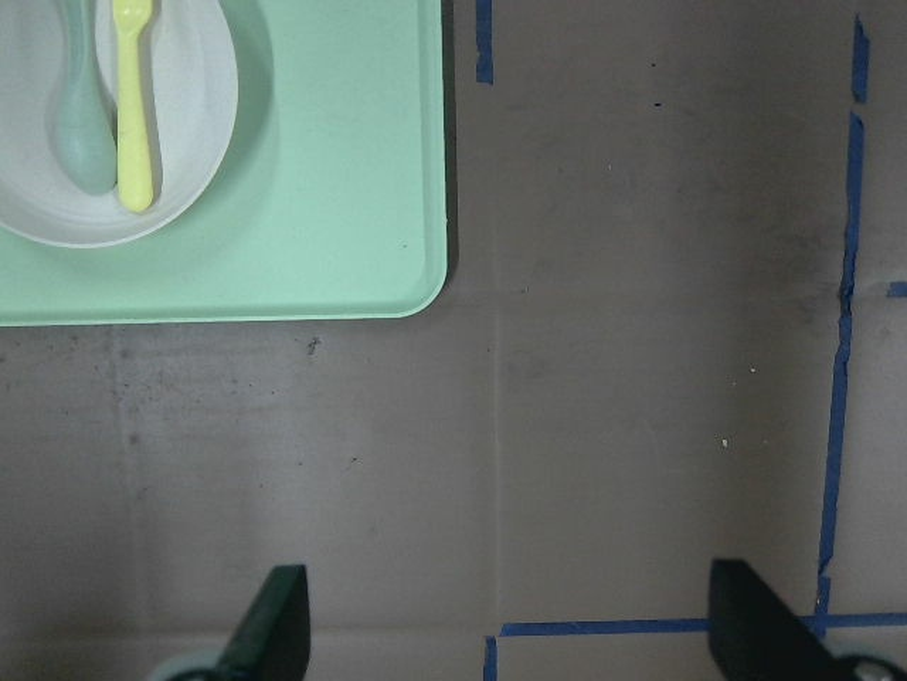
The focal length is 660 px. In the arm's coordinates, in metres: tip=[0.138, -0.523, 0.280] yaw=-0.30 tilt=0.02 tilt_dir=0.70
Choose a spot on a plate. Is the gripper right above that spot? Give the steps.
Plate: pixel (46, 209)
Spot straight below the gripper: (473, 393)
Offset right in the image ≈ -0.268 m
Offset up in the image ≈ 0.124 m
Image right, in the arm's axes = (cos(yaw), sin(yaw)) = (cos(-0.30), sin(-0.30)) = (0.955, -0.296)
Image up, in the arm's axes = (-sin(yaw), cos(yaw)) = (0.296, 0.955)
Move = offset right × image right + offset up × image up = -0.268 × (0.955, -0.296) + 0.124 × (0.296, 0.955) = (-0.219, 0.198) m
New position = tip + move = (0.138, -0.523) + (-0.219, 0.198) = (-0.081, -0.325) m
Length of the move = √((-0.219)² + 0.198²) = 0.295 m
Lined up (within 0.02 m)? 0.295 ≥ 0.02, so no
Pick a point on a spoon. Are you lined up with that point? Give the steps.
Spoon: pixel (87, 149)
Spot straight below the gripper: (473, 393)
Offset right in the image ≈ -0.237 m
Offset up in the image ≈ 0.160 m
Image right, in the arm's axes = (cos(yaw), sin(yaw)) = (cos(-0.30), sin(-0.30)) = (0.955, -0.296)
Image up, in the arm's axes = (-sin(yaw), cos(yaw)) = (0.296, 0.955)
Move = offset right × image right + offset up × image up = -0.237 × (0.955, -0.296) + 0.160 × (0.296, 0.955) = (-0.179, 0.223) m
New position = tip + move = (0.138, -0.523) + (-0.179, 0.223) = (-0.041, -0.300) m
Length of the move = √((-0.179)² + 0.223²) = 0.286 m
Lined up (within 0.02 m)? 0.286 ≥ 0.02, so no
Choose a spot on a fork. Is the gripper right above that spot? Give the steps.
Fork: pixel (139, 183)
Spot straight below the gripper: (473, 393)
Offset right in the image ≈ -0.203 m
Offset up in the image ≈ 0.137 m
Image right, in the arm's axes = (cos(yaw), sin(yaw)) = (cos(-0.30), sin(-0.30)) = (0.955, -0.296)
Image up, in the arm's axes = (-sin(yaw), cos(yaw)) = (0.296, 0.955)
Move = offset right × image right + offset up × image up = -0.203 × (0.955, -0.296) + 0.137 × (0.296, 0.955) = (-0.153, 0.191) m
New position = tip + move = (0.138, -0.523) + (-0.153, 0.191) = (-0.015, -0.332) m
Length of the move = √((-0.153)² + 0.191²) = 0.245 m
Lined up (within 0.02 m)? 0.245 ≥ 0.02, so no
